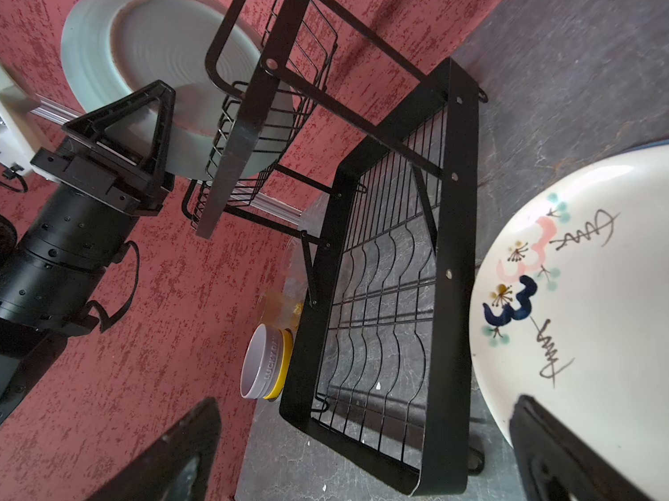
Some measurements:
The surface at (649,351) — depth? Report lengths in centimetres. Just the number.
15
The surface at (612,163) — depth? Report lengths in centimetres. Just the number.
18
The surface at (314,145) — depth? Report lengths in centimetres. Just the number.
75
The surface at (53,499) — depth? Report lengths in centimetres. Just the number.
62
